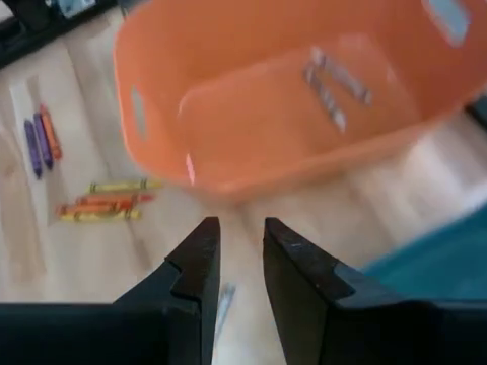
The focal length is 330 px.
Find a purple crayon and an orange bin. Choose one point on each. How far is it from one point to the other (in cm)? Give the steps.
Purple crayon: pixel (43, 142), depth: about 41.3 cm
Orange bin: pixel (232, 133), depth: about 36.0 cm
Gap in the image plane: about 23.6 cm
Depth gap = 41.3 - 36.0 = 5.3 cm
Straight-line distance = sqrt(gap in the image plane^2 + depth gap^2) = sqrt(23.6^2 + 5.3^2) = 24.2 cm
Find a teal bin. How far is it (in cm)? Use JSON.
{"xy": [448, 267], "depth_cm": 26.7}
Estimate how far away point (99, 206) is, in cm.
35.8
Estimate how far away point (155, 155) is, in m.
0.28
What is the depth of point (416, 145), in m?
0.32
